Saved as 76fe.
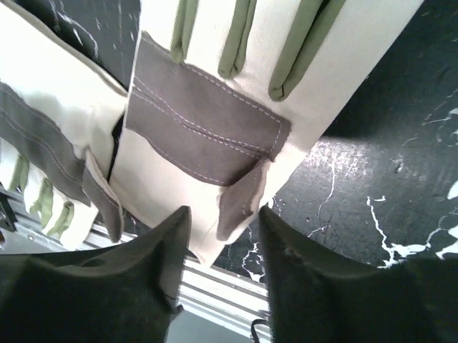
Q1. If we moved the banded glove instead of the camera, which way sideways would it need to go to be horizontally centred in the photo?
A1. right

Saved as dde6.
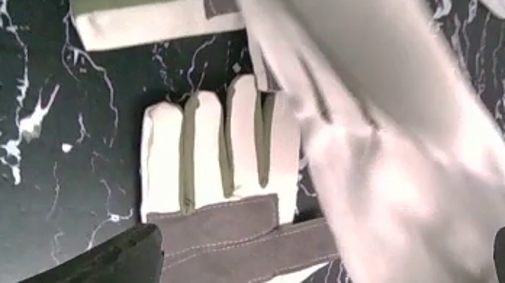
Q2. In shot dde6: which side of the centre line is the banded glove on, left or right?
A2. right

